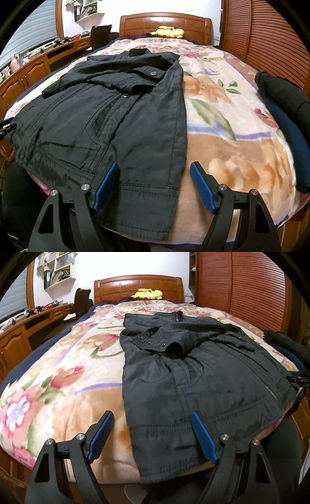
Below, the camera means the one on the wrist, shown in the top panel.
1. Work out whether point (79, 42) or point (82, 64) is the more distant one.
point (79, 42)
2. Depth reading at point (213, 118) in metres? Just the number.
0.186
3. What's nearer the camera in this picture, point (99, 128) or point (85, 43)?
point (99, 128)
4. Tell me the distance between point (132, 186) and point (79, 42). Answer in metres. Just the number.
2.094
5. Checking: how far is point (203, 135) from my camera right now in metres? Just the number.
0.156
